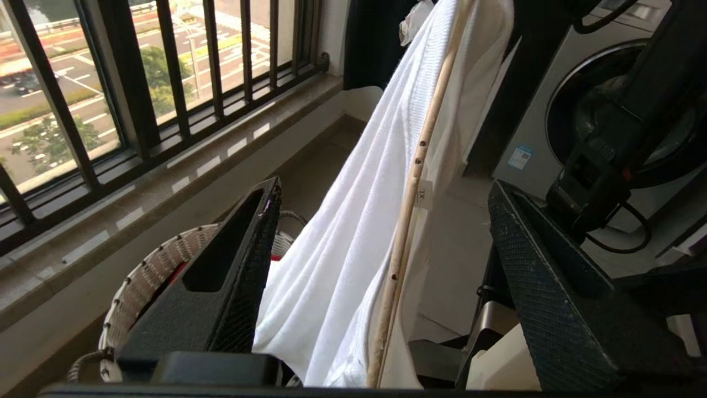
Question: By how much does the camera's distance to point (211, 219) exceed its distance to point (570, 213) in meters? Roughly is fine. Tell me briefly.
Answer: Roughly 0.56 meters.

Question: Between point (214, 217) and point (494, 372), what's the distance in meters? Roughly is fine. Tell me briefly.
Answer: I get 0.93 meters.

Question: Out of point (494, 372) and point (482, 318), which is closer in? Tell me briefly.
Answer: I'd say point (494, 372).

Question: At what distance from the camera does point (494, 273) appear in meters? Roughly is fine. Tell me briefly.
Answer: About 0.58 meters.

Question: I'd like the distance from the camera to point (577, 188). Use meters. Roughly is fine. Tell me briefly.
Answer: Its depth is about 0.53 meters.

